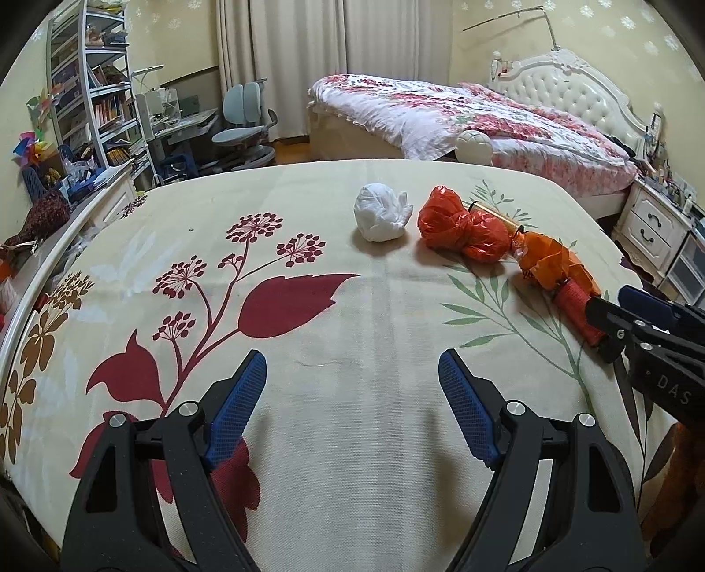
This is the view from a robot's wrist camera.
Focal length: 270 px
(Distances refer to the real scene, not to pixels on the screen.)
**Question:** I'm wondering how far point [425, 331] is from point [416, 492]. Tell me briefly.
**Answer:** The estimated distance from point [425, 331] to point [416, 492] is 0.091 metres.

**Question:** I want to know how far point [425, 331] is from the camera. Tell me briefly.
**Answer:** Point [425, 331] is at a depth of 0.155 metres.

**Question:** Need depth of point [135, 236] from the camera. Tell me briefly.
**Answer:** The camera depth at point [135, 236] is 0.256 metres.

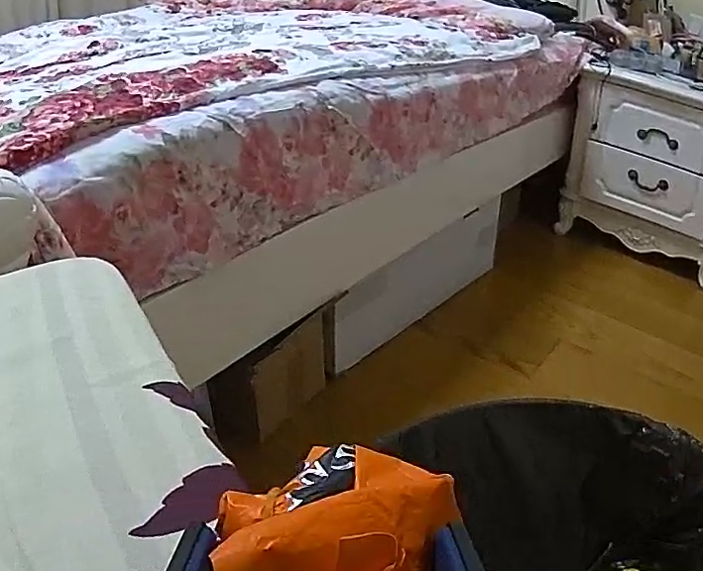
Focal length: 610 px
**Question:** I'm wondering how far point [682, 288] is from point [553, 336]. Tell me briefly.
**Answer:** The estimated distance from point [682, 288] to point [553, 336] is 0.551 metres.

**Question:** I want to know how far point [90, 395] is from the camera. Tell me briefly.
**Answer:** Point [90, 395] is at a depth of 0.241 metres.

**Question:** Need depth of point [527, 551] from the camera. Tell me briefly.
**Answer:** The camera depth at point [527, 551] is 0.326 metres.

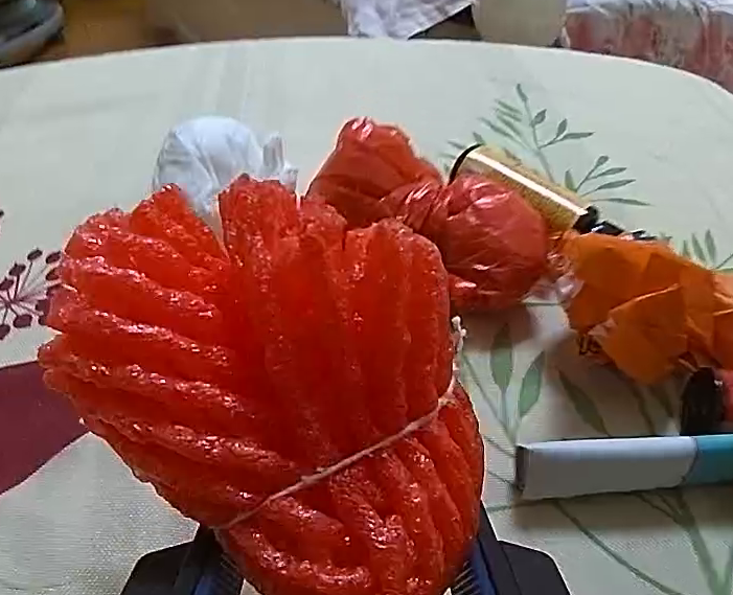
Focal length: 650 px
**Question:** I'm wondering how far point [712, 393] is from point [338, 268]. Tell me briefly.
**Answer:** The estimated distance from point [712, 393] to point [338, 268] is 0.120 metres.

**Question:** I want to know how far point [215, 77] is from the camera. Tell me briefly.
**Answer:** Point [215, 77] is at a depth of 0.315 metres.

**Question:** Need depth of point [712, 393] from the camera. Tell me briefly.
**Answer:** The camera depth at point [712, 393] is 0.154 metres.

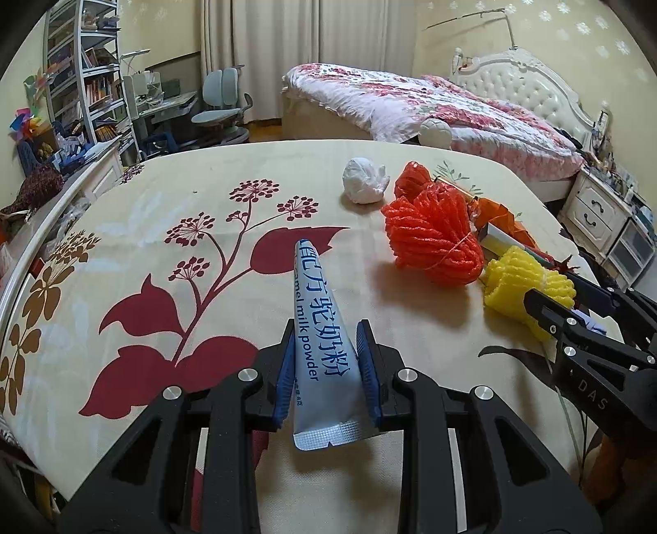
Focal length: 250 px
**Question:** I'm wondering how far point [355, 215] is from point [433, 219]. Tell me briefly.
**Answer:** The estimated distance from point [355, 215] to point [433, 219] is 0.091 metres.

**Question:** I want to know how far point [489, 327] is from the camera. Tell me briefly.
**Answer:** Point [489, 327] is at a depth of 0.151 metres.

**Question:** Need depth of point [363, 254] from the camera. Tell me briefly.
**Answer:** The camera depth at point [363, 254] is 0.197 metres.

